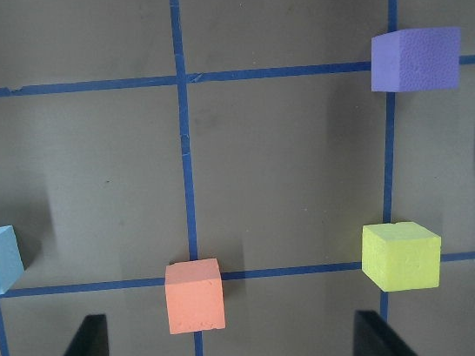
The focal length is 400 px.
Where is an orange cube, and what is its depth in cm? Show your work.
Position in the image: (193, 282)
Edges: (190, 261), (198, 330)
Span in the image = √((198 - 190)² + (330 - 261)²) = 69 px
Physical span ≈ 7.7 cm
Distance = focal length × physical span / span in the image = 400 × 7.7 / 69 = 44.6 cm
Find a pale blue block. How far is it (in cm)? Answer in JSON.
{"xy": [6, 265], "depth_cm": 44.1}
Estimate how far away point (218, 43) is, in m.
0.44
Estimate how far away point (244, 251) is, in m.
0.49
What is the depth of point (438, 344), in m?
0.53
